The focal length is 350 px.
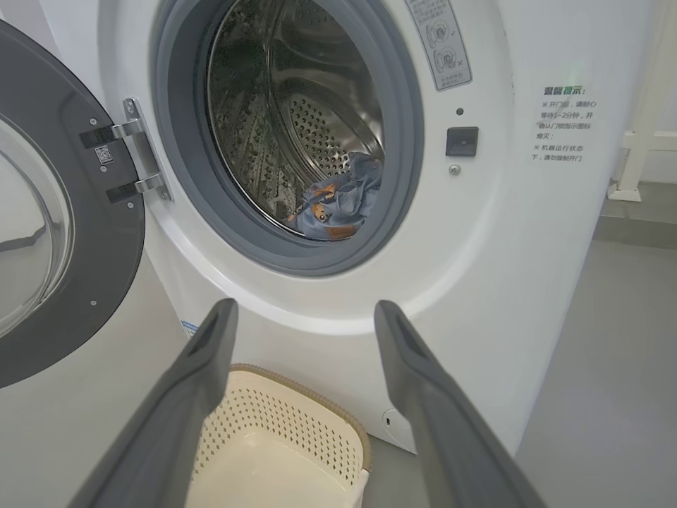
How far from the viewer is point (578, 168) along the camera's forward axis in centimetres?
23.4

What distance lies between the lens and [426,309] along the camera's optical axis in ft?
1.143

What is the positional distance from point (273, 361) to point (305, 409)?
95mm

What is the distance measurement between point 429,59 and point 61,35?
1.426 ft

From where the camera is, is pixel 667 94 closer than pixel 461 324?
No

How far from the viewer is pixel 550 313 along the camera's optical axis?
295mm

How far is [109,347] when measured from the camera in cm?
75.7

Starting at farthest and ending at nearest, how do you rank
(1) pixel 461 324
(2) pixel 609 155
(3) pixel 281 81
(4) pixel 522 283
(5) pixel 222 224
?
(3) pixel 281 81, (5) pixel 222 224, (1) pixel 461 324, (4) pixel 522 283, (2) pixel 609 155

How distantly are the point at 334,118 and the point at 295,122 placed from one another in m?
0.082

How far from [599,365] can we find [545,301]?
0.467m

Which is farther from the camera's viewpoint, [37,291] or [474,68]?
[37,291]

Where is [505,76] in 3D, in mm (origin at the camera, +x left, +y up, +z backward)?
(-108, 115, -233)

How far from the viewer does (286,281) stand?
1.473 ft

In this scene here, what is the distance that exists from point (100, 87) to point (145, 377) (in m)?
0.555

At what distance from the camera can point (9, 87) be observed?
0.985ft

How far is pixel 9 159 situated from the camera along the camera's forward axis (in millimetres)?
308

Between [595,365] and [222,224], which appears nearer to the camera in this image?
[222,224]

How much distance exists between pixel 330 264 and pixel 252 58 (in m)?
0.400

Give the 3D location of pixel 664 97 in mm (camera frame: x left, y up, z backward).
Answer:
(-695, 334, -778)

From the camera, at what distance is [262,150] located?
2.104 ft

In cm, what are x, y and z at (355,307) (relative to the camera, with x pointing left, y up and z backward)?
(-1.9, -6.5, -41.8)

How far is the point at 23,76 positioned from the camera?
0.306 m

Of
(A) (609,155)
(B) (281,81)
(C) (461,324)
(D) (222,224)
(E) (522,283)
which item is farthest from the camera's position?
(B) (281,81)
